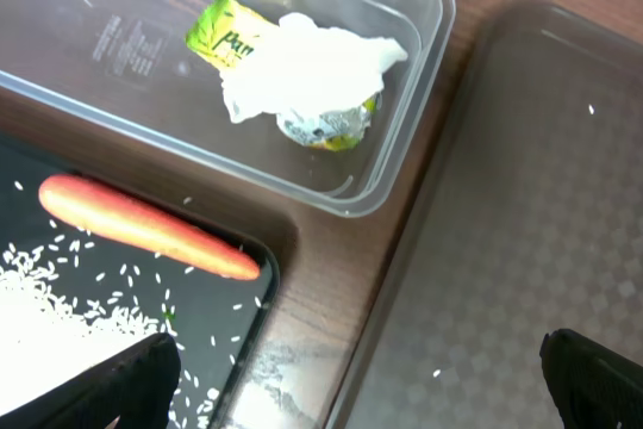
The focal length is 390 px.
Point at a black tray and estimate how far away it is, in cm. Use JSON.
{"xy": [205, 296], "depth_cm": 25.6}
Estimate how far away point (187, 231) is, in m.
0.241
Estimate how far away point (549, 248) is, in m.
0.284
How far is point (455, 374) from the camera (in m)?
0.269
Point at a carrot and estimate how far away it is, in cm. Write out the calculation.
Location: (93, 207)
Endpoints: (39, 187), (258, 268)
Apparent size = sqrt((258 - 39)^2 + (268 - 187)^2) = 233 px
Real size: about 13.7 cm
Depth = focal length * real size / apparent size = 390 * 13.7 / 233 = 22.9 cm
